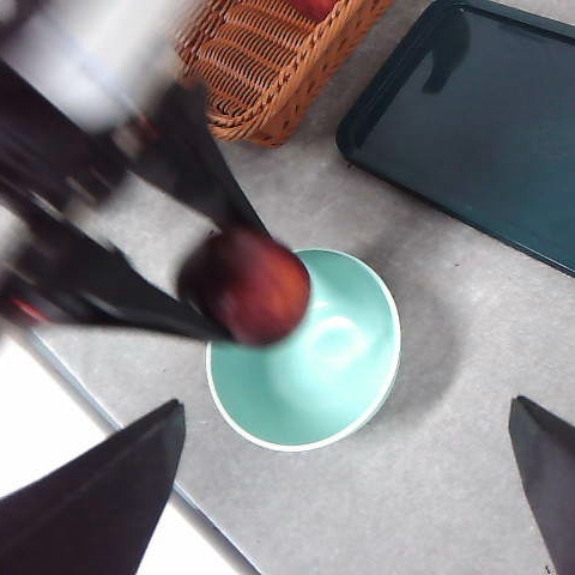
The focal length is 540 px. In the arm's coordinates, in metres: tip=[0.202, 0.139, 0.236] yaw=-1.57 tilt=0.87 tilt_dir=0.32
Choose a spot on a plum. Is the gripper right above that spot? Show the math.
Plum: pixel (246, 285)
Spot straight below the gripper: (477, 494)
Error right in the image ≈ -0.068 m
Error up in the image ≈ 0.070 m
Image right, in the arm's axes = (cos(yaw), sin(yaw)) = (cos(-1.57), sin(-1.57)) = (0.001, -1.000)
Image up, in the arm's axes = (-sin(yaw), cos(yaw)) = (1.000, 0.001)
Move = error right · image right + error up · image up = -0.068 · (0.001, -1.000) + 0.070 · (1.000, 0.001) = (0.070, 0.068) m
Target = tip + move = (0.202, 0.139) + (0.070, 0.068) = (0.272, 0.207) m
Distance to move = √(0.070² + 0.068²) = 0.098 m
Lined up (within 0.02 m)? 0.098 ≥ 0.02, so no
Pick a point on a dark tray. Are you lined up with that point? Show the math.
Dark tray: pixel (542, 156)
Spot straight below the gripper: (477, 494)
Error right in the image ≈ 0.064 m
Error up in the image ≈ 0.209 m
Image right, in the arm's axes = (cos(yaw), sin(yaw)) = (cos(-1.57), sin(-1.57)) = (0.001, -1.000)
Image up, in the arm's axes = (-sin(yaw), cos(yaw)) = (1.000, 0.001)
Move = error right · image right + error up · image up = 0.064 · (0.001, -1.000) + 0.209 · (1.000, 0.001) = (0.209, -0.064) m
Target = tip + move = (0.202, 0.139) + (0.209, -0.064) = (0.411, 0.075) m
Distance to move = √(0.209² + (-0.064)²) = 0.219 m
Lined up (within 0.02 m)? 0.219 ≥ 0.02, so no
